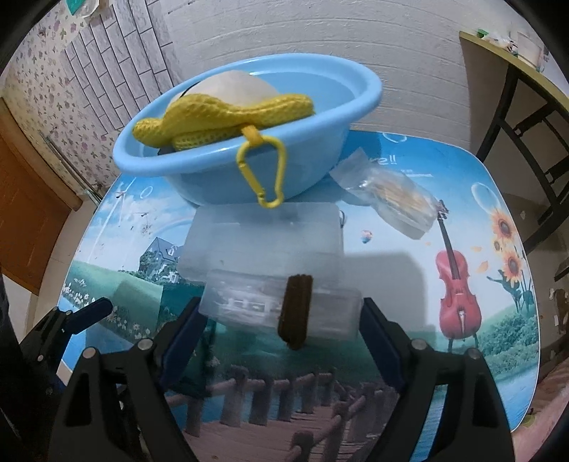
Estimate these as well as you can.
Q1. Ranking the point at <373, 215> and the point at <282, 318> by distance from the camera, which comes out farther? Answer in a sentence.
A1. Between the point at <373, 215> and the point at <282, 318>, the one lying at greater depth is the point at <373, 215>.

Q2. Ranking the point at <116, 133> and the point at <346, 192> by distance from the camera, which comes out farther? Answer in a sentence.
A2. Between the point at <116, 133> and the point at <346, 192>, the one lying at greater depth is the point at <116, 133>.

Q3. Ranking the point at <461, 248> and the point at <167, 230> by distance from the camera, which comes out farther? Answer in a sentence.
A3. Between the point at <461, 248> and the point at <167, 230>, the one lying at greater depth is the point at <167, 230>.

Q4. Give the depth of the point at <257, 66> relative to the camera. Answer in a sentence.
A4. Looking through the camera, the point at <257, 66> is about 22.8 centimetres away.

